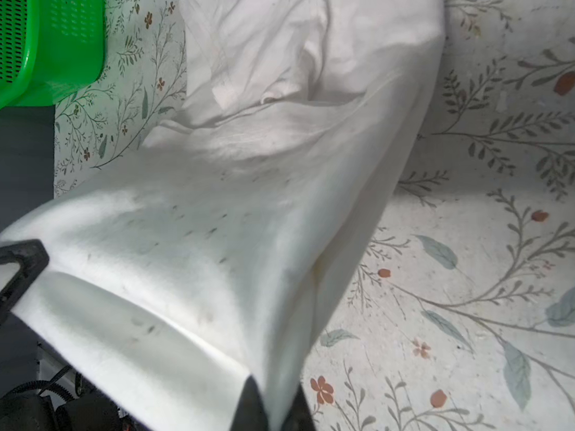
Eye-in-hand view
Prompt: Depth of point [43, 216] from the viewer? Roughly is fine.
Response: Roughly 22 cm.

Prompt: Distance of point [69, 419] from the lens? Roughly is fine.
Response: Roughly 37 cm.

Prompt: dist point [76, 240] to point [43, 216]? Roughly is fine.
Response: Roughly 4 cm.

